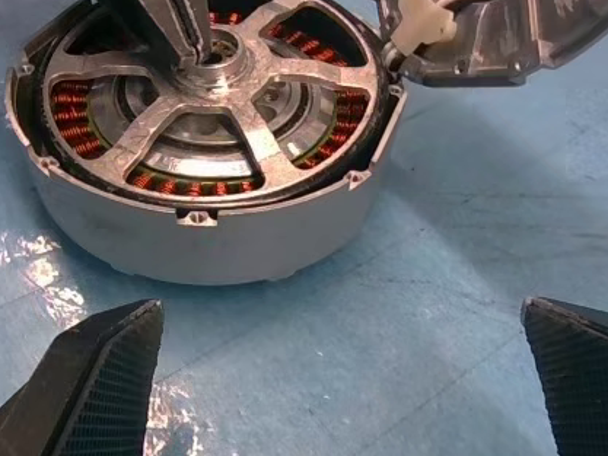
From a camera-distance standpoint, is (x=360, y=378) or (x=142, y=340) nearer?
(x=142, y=340)

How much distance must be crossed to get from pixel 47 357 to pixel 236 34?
0.104m

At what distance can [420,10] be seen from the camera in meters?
0.148

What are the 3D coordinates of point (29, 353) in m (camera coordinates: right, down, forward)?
(-0.063, 0.029, 0.128)

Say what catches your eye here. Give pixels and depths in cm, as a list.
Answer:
- spoked rotor (301, 79): 15.0 cm

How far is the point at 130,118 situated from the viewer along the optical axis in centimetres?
13.8

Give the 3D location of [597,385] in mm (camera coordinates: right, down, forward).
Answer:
(41, 22, 81)

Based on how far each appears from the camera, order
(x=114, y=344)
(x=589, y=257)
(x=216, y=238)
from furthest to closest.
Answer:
(x=589, y=257), (x=216, y=238), (x=114, y=344)

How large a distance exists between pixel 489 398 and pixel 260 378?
5.5 cm

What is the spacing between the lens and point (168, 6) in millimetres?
126

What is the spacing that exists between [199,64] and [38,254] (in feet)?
0.207

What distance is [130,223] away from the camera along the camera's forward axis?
0.121 meters

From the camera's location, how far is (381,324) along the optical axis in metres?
0.145

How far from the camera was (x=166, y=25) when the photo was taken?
0.413 ft

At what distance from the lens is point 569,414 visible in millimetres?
88

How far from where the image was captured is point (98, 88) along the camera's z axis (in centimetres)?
14.1

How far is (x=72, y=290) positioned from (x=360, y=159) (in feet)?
0.256

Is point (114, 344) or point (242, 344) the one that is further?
point (242, 344)
